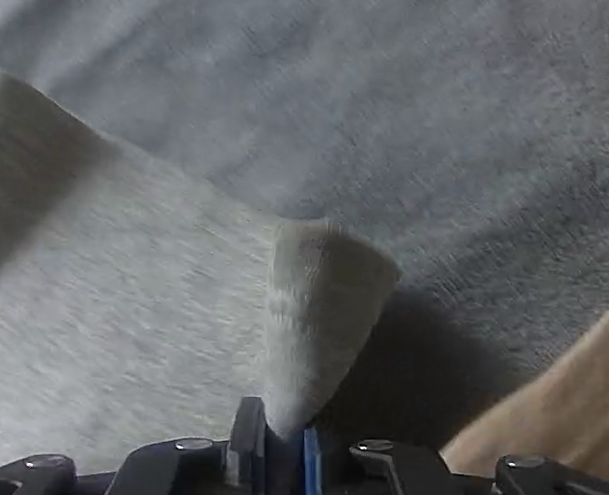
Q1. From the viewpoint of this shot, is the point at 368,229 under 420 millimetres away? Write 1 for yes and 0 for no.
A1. 1

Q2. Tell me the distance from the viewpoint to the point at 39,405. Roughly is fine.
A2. Looking through the camera, the point at 39,405 is about 189 millimetres away.

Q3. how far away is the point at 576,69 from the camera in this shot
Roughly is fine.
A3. Relative to the camera, the point at 576,69 sits at a depth of 204 millimetres.

